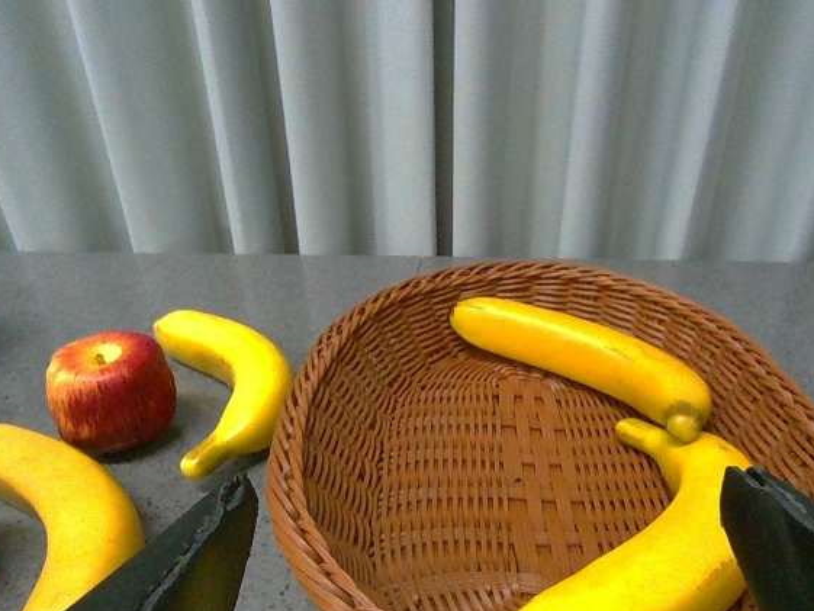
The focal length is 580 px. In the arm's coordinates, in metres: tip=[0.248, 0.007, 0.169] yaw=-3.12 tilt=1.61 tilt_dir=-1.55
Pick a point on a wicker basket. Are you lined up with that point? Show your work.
Wicker basket: pixel (447, 478)
Spot straight below the gripper: below the image
Gap right in the image ≈ 0.001 m
Gap up in the image ≈ 0.166 m
Image right, in the arm's axes = (cos(yaw), sin(yaw)) = (cos(-3.12), sin(-3.12)) = (-1.000, -0.022)
Image up, in the arm's axes = (-sin(yaw), cos(yaw)) = (0.022, -1.000)
Move = gap right × image right + gap up × image up = 0.001 × (-1.000, -0.022) + 0.166 × (0.022, -1.000) = (0.003, -0.166) m
New position = tip + move = (0.248, 0.007) + (0.003, -0.166) = (0.251, -0.159) m
Length of the move = √(0.003² + (-0.166)²) = 0.166 m
Lined up (within 0.02 m)? 0.166 ≥ 0.02, so no
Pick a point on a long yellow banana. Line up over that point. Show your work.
Long yellow banana: pixel (592, 354)
Spot straight below the gripper: below the image
Gap right in the image ≈ 0.093 m
Gap up in the image ≈ 0.238 m
Image right, in the arm's axes = (cos(yaw), sin(yaw)) = (cos(-3.12), sin(-3.12)) = (-1.000, -0.022)
Image up, in the arm's axes = (-sin(yaw), cos(yaw)) = (0.022, -1.000)
Move = gap right × image right + gap up × image up = 0.093 × (-1.000, -0.022) + 0.238 × (0.022, -1.000) = (-0.088, -0.240) m
New position = tip + move = (0.248, 0.007) + (-0.088, -0.240) = (0.160, -0.233) m
Length of the move = √((-0.088)² + (-0.240)²) = 0.256 m
Lined up already (within 0.02 m)? 0.256 ≥ 0.02, so no
